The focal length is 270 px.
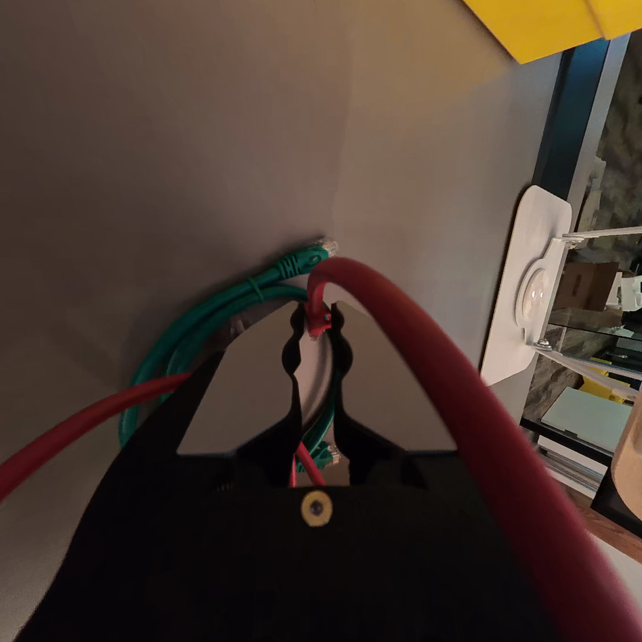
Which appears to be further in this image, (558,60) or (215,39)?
(558,60)

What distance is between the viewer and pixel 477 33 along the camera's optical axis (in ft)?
0.602

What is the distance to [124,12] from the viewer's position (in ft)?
0.295

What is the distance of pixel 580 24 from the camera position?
6.60 inches

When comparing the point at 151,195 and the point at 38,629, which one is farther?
the point at 151,195

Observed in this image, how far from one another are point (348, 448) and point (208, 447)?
0.118 feet

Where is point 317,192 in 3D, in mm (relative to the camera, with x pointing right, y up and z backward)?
(-2, 69, -145)

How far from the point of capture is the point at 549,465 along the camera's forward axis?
3486 mm

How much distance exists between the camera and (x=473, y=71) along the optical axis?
191 millimetres

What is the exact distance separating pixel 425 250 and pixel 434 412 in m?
0.164

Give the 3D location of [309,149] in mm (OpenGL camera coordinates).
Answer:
(-6, 87, -137)

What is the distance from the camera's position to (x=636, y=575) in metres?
2.905

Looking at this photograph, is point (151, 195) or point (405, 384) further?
point (151, 195)

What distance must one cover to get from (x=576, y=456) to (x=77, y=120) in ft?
14.934

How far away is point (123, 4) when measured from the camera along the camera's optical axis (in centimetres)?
8.9

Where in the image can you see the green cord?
(299, 265)

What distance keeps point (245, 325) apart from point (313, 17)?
0.146 m

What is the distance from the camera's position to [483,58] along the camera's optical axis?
19.2 centimetres

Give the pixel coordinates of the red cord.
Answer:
[317, 321]
